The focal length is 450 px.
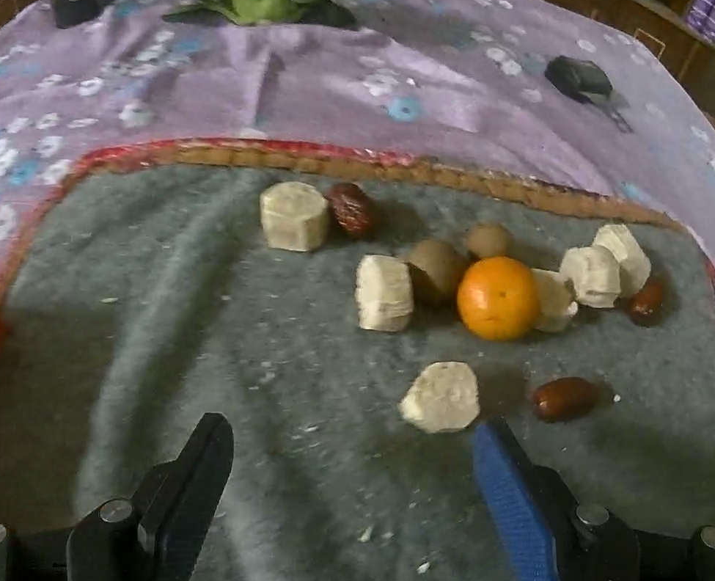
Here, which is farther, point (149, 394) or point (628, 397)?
point (628, 397)

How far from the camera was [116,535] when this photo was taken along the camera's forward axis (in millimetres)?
64

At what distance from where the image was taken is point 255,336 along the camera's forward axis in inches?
6.72

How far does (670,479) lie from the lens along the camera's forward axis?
0.152 metres

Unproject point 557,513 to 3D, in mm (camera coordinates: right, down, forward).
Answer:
(39, 43, 74)

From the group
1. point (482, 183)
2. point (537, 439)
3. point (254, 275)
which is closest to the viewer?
point (537, 439)

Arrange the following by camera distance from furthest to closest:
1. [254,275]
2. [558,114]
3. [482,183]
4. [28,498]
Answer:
[558,114] > [482,183] > [254,275] > [28,498]

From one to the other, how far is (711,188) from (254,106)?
376mm

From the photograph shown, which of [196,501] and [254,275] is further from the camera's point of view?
[254,275]

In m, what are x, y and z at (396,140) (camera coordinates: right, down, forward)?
(0.022, -0.086, 0.250)

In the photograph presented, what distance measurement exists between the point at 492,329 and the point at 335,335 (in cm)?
6.1

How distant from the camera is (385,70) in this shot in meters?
0.298

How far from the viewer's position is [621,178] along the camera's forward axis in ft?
0.908

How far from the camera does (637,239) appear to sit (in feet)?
0.745

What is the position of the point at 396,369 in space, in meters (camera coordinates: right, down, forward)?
(0.015, 0.030, 0.170)

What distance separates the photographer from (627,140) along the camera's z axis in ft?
1.030

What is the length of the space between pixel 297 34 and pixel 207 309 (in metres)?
0.249

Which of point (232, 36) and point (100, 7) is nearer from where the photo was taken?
point (232, 36)

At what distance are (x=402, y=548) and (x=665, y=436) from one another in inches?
5.20

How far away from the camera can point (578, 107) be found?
1.080 feet

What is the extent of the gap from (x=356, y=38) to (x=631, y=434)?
1.072 feet

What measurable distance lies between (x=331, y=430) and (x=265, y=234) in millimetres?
90

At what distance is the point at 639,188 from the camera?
0.902 ft
